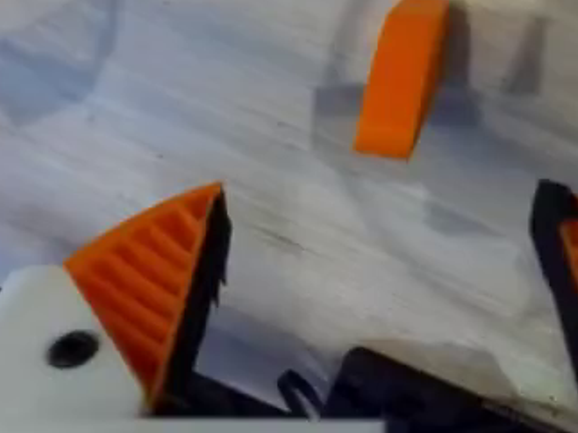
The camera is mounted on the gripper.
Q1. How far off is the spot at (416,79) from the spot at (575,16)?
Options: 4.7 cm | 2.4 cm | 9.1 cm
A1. 9.1 cm

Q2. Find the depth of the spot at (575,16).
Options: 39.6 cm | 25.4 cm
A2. 25.4 cm

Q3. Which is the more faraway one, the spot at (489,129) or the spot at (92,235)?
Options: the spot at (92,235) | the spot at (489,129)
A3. the spot at (92,235)

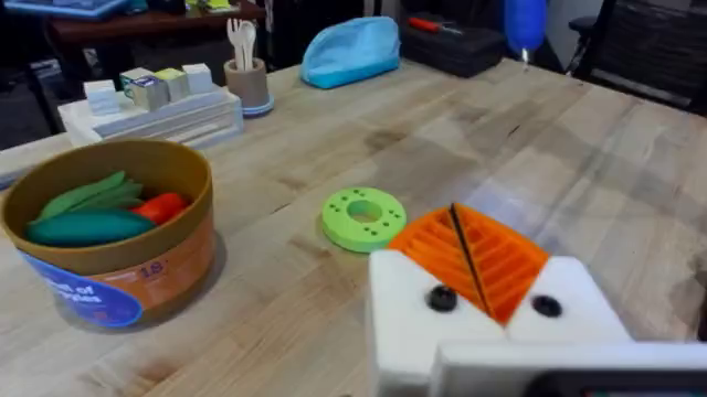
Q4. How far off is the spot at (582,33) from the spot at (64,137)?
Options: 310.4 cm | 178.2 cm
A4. 178.2 cm

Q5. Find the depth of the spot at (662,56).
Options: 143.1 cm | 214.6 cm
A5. 143.1 cm

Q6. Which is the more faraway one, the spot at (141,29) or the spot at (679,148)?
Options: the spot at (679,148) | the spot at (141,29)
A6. the spot at (141,29)

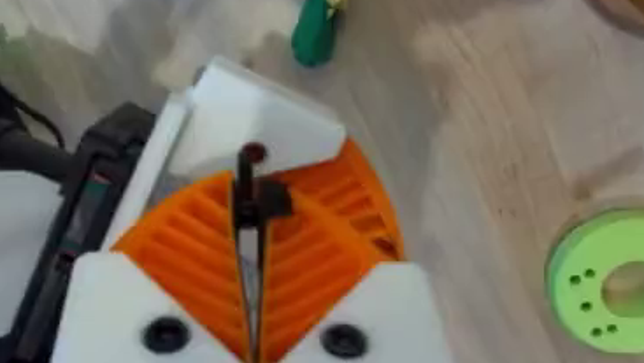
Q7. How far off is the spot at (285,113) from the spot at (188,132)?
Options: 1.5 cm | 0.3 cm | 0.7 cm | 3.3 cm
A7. 3.3 cm

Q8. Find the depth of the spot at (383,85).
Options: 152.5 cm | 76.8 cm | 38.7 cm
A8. 38.7 cm

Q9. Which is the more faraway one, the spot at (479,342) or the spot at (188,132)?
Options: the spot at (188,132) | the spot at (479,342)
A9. the spot at (479,342)

